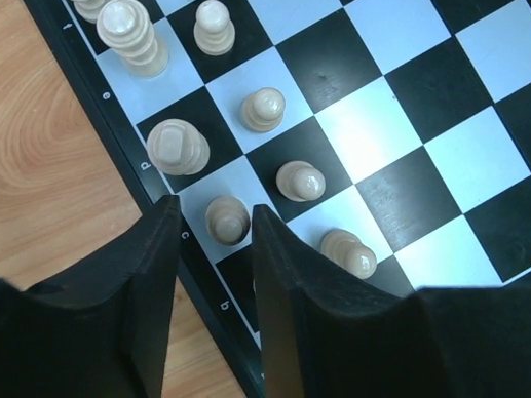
The board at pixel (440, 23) is positioned to the gripper's right.
Measured along the approach axis, the fingertips are short of the board by 0.072 meters.
The pale pawn at pixel (213, 28) lies ahead of the gripper tips, along the gripper axis, by 0.047 meters.
